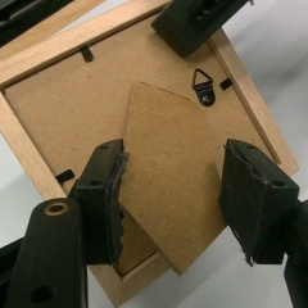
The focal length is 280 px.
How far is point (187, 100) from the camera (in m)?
0.13
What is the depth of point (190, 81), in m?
0.14
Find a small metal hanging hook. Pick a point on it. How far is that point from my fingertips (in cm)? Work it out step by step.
Where the fingertips would meet: pixel (172, 172), depth ~ 11.4 cm
Small metal hanging hook: pixel (204, 82), depth ~ 14.1 cm
Ahead = object depth - fingertip depth = 14.1 - 11.4 = 2.7 cm
Right of the fingertips ~ 1.9 cm
Down from the fingertips ~ -4.4 cm
Straight-line distance = sqrt(ahead**2 + right**2 + down**2) = sqrt(2.7**2 + 1.9**2 + (-4.4)**2) = 5.5 cm
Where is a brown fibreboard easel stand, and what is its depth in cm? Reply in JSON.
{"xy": [168, 193], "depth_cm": 8.9}
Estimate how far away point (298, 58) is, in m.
0.22
